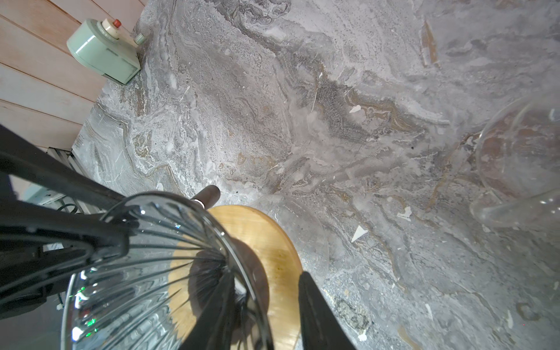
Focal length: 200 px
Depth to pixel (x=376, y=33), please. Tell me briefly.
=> Pixel (x=376, y=33) sits 23.3 cm from the camera.
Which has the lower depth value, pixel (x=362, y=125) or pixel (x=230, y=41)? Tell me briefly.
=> Comparing pixel (x=362, y=125) and pixel (x=230, y=41), the smaller distance from the camera belongs to pixel (x=362, y=125).
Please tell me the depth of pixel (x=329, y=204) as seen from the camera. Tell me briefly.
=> Pixel (x=329, y=204) lies at roughly 22.5 cm from the camera.
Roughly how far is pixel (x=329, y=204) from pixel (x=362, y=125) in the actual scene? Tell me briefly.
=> Pixel (x=329, y=204) and pixel (x=362, y=125) sit about 9.3 cm from each other.
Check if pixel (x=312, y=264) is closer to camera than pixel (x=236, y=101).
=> Yes.
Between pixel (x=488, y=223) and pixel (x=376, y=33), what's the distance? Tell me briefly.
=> Straight-line distance, pixel (x=488, y=223) to pixel (x=376, y=33): 21.7 cm.
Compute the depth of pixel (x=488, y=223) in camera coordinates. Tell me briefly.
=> In this image, the depth of pixel (x=488, y=223) is roughly 17.4 cm.
